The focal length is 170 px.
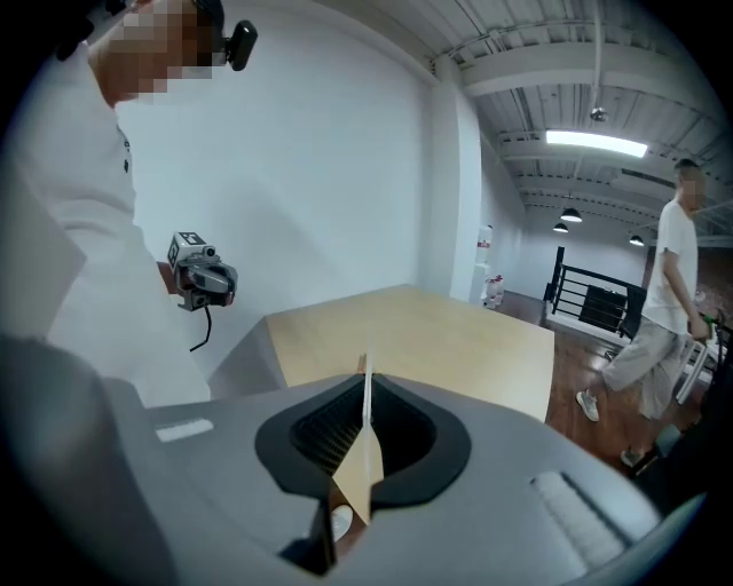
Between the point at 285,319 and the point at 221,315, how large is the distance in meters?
0.30

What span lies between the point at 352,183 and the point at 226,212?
652 millimetres

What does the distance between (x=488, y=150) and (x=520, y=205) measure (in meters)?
2.72

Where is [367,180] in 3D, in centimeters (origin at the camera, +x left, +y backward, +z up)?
(0.7, -93.1, 66.1)

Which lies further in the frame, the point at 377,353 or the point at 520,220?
the point at 520,220

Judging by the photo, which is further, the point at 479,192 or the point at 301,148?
the point at 479,192

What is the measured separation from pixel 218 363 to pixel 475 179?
2.30m

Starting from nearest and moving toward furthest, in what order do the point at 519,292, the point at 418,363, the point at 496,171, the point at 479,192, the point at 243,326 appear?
the point at 418,363
the point at 243,326
the point at 479,192
the point at 496,171
the point at 519,292

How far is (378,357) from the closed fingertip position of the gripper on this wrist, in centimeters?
46.2

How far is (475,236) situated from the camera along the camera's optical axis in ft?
4.82

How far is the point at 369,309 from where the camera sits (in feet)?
2.91

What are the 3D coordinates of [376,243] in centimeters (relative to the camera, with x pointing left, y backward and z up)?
(-5.2, -108.8, 30.6)

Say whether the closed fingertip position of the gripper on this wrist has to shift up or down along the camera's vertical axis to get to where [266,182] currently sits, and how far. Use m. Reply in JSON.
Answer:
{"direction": "up", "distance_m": 0.532}

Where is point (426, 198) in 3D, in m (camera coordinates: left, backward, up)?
(-0.483, -1.293, 0.764)

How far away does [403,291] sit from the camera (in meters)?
1.18

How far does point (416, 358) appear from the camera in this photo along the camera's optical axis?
52.8cm

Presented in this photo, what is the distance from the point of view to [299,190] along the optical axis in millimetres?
727

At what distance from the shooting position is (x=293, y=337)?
2.051 ft

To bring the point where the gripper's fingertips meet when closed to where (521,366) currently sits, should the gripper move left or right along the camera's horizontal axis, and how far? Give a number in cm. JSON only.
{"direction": "right", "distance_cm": 52.6}

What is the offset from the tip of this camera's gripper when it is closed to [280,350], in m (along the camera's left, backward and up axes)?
(0.297, -0.434, -0.154)

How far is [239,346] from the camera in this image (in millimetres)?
711

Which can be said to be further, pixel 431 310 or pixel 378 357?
pixel 431 310

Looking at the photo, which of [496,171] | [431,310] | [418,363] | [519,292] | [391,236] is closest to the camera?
[418,363]

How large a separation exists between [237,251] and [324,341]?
1.766 ft

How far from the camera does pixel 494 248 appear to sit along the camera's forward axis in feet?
9.02

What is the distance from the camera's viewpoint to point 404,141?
101.6 cm

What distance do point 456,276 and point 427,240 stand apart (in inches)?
15.44
